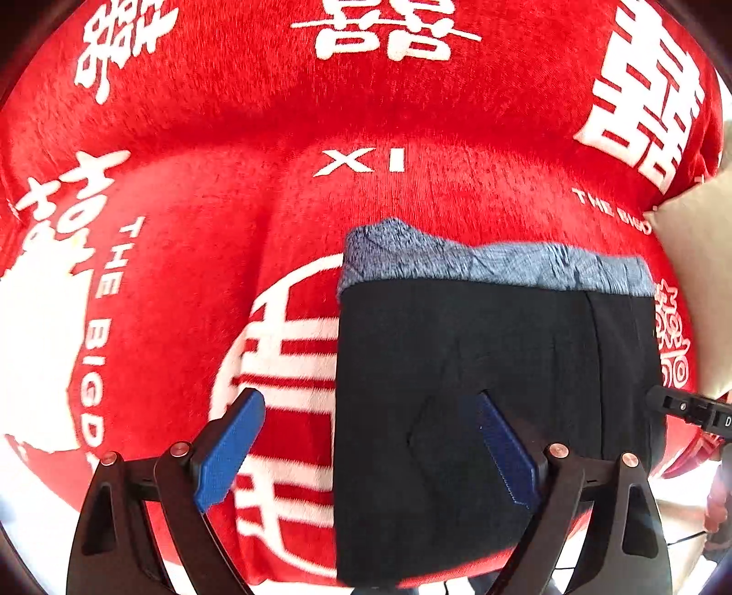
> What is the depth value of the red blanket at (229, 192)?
0.263 meters
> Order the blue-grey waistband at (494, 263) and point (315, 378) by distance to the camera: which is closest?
the blue-grey waistband at (494, 263)
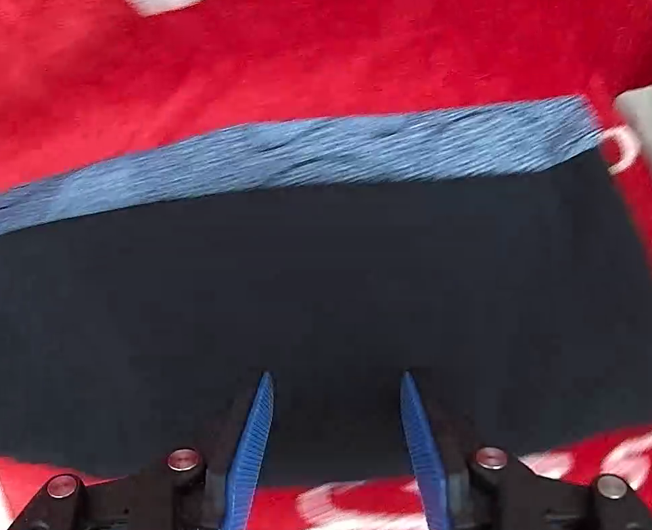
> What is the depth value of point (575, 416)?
0.133 meters
